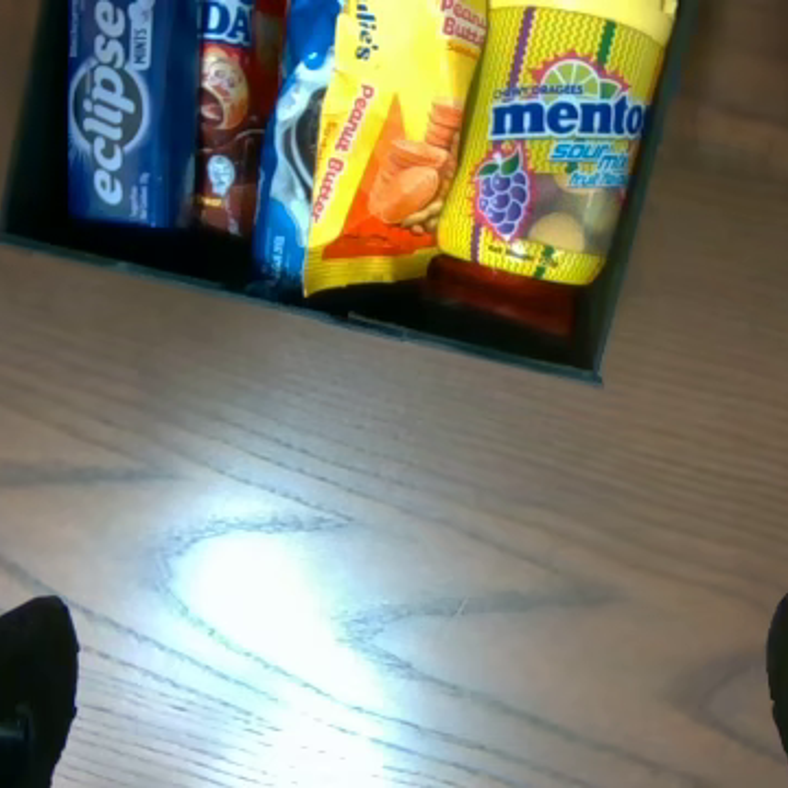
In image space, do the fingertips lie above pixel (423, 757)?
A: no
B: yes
B
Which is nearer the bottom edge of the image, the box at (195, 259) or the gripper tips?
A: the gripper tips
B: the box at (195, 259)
A
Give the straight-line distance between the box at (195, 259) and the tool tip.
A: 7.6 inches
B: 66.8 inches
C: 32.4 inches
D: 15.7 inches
A
